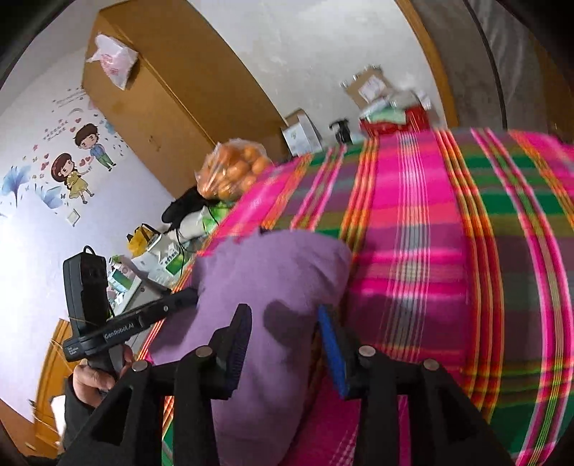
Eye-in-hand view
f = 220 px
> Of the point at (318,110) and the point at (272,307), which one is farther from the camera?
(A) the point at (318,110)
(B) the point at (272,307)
(A)
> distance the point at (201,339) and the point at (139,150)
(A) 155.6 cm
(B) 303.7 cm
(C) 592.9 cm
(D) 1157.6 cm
(A)
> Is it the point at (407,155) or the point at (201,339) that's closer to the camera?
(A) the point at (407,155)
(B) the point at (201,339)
(B)
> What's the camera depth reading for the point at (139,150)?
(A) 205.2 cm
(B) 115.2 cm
(B)
